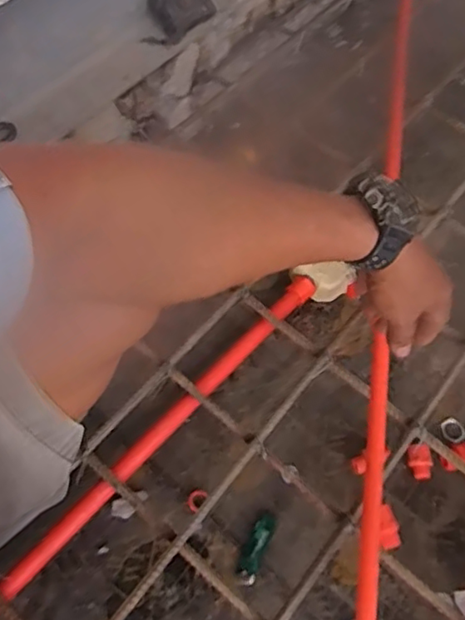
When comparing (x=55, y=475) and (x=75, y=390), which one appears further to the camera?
(x=55, y=475)

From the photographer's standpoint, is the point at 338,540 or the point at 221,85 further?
the point at 221,85

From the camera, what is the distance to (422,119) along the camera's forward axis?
105.2 centimetres

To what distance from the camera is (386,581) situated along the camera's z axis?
74.8cm

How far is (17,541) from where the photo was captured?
0.747 meters

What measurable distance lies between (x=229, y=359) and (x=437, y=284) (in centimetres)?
38.5

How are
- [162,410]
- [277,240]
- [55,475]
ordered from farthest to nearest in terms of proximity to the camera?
[162,410], [55,475], [277,240]

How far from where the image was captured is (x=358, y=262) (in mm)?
451

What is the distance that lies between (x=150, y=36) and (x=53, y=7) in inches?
7.49

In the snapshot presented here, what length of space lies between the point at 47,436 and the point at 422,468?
532 mm

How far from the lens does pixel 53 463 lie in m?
0.467

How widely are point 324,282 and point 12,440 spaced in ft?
1.858

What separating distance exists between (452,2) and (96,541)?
1.260 m

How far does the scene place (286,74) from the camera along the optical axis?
1165 millimetres

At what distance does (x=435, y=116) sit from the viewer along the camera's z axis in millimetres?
1052

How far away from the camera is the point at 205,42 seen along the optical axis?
1049 millimetres

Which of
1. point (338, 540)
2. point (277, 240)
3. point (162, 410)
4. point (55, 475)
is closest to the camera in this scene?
point (277, 240)

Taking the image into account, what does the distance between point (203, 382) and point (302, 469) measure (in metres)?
0.171

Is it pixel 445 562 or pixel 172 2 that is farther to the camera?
pixel 172 2

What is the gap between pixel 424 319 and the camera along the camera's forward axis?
1.823 feet

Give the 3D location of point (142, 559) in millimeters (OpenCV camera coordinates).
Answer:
(-109, 301, 747)

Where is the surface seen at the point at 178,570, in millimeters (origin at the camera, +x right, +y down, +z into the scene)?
(-65, 312, 742)

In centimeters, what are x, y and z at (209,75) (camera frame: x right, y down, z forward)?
(-4.3, -43.5, 108.6)
